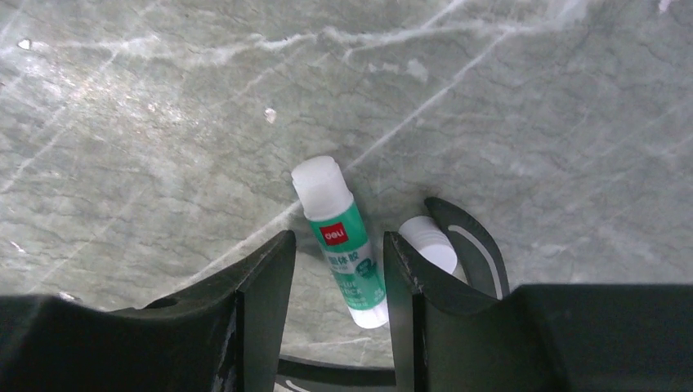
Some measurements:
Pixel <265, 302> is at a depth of 10 cm.
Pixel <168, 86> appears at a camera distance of 12 cm.
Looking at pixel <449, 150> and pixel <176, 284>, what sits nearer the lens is pixel <449, 150>.
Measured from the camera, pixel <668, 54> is 13 cm away.
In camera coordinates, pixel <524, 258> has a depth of 17 cm.
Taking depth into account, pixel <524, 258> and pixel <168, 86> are 16 cm apart.
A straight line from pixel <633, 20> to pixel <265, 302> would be 15 cm long.
